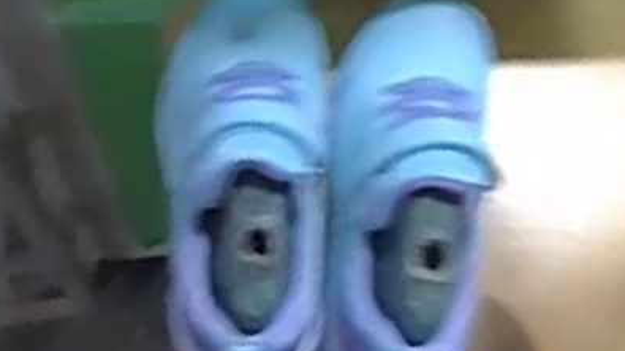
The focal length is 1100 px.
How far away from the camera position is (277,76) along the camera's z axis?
517 millimetres

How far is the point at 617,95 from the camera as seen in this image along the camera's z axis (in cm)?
59.8

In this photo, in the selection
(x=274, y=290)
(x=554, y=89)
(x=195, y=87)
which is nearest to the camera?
(x=274, y=290)

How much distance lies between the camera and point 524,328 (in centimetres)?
55.1

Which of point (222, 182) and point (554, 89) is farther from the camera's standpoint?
point (554, 89)

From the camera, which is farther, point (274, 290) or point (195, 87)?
point (195, 87)

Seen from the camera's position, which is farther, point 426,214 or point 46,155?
point 46,155

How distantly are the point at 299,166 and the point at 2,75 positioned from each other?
0.319 metres

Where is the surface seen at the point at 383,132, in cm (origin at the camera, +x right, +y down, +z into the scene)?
(3.2, -2.0, 50.5)

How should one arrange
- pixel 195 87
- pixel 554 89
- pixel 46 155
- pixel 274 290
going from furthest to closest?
pixel 46 155, pixel 554 89, pixel 195 87, pixel 274 290

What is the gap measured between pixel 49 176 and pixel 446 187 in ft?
1.490

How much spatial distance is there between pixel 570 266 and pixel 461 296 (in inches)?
3.59

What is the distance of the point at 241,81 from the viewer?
1.678 ft

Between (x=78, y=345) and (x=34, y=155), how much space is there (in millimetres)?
489

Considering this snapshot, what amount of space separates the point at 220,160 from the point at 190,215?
0.036 metres

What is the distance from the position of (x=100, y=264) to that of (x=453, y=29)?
0.759m

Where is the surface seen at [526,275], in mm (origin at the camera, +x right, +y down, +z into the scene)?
(105, 49, 551)

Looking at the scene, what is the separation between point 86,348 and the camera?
4.028ft

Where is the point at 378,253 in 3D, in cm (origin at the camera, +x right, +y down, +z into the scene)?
(2.9, 3.5, 49.1)

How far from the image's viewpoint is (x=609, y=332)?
0.552m

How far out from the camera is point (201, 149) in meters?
0.471

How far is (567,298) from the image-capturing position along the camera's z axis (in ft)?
1.807

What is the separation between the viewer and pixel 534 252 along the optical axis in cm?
55.0
